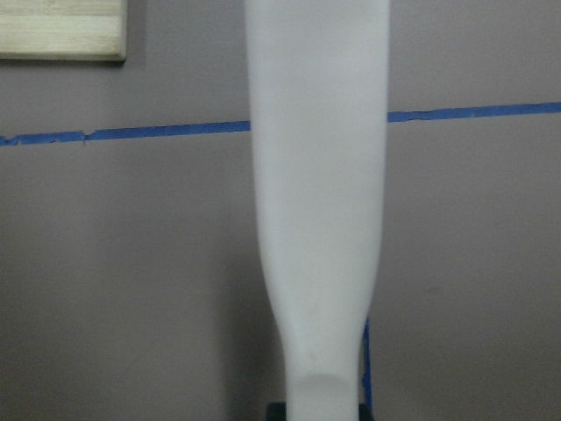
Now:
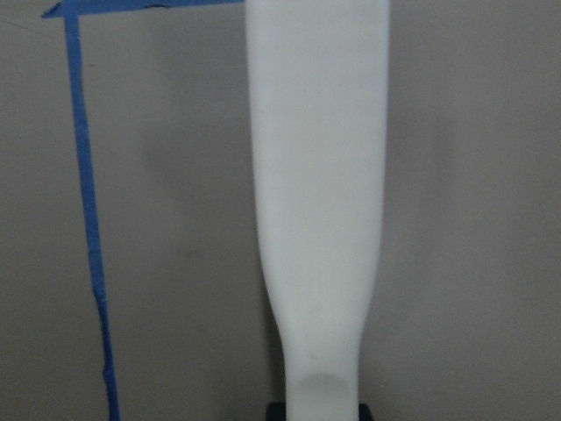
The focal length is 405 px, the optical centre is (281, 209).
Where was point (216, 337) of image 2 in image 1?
[438, 352]
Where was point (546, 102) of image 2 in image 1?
out of view
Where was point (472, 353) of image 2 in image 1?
out of view
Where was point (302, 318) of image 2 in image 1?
moved
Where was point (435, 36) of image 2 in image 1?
out of view
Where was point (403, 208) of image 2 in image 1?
out of view
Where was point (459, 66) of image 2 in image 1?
out of view
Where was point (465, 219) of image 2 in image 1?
out of view
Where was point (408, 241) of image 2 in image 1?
out of view
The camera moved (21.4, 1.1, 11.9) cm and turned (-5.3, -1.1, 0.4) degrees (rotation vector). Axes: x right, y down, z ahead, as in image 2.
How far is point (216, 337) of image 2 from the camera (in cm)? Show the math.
In image 1: (438, 352)
Lens distortion: small
Corrected for the turn = (438, 352) rotated by (5.3, 1.1, -0.4) degrees = (443, 311)
Disparity in x = 443 - 216 = 227 px
Pixels from centre = 443 - 281 = 162 px
Depth = (focal length * move right - pixels from centre * move ahead) / disparity = (405 * 21.4 - 162 * 11.9) / 227 = (8667 - 1927.8) / 227 = 6739.2 / 227 = 29.7 cm
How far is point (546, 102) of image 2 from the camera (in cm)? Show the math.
In image 1: out of view, so can't triangulate
Depth by eye ≈ 26.9 cm
